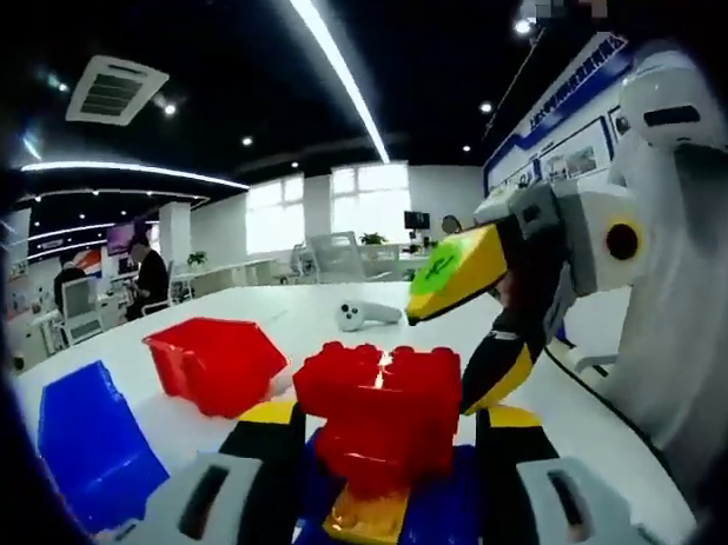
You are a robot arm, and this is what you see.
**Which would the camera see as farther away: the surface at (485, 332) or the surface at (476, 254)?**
the surface at (485, 332)

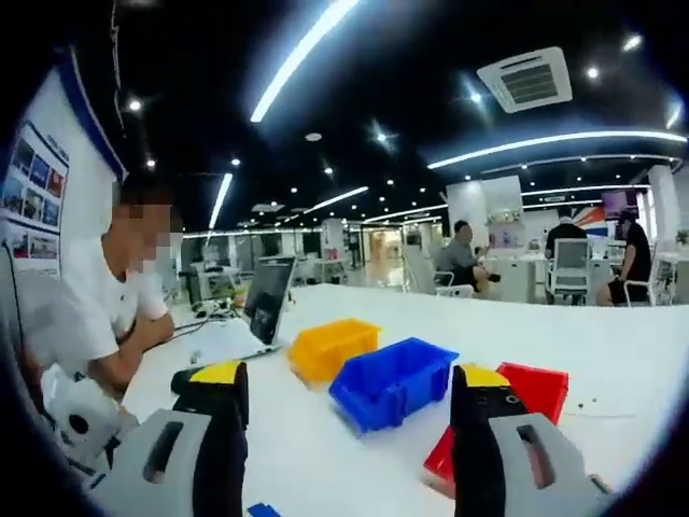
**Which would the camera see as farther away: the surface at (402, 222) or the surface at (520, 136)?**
the surface at (402, 222)

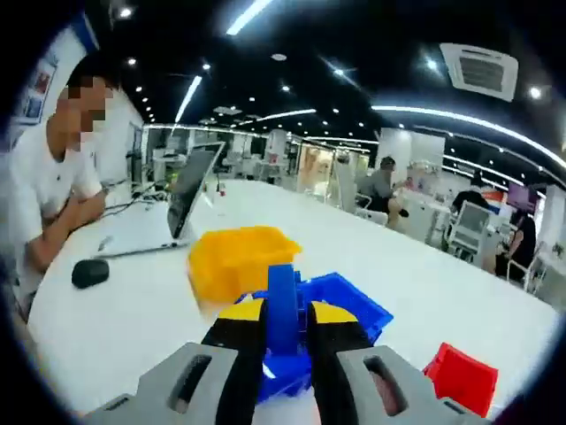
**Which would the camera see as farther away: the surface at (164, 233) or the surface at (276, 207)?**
the surface at (276, 207)

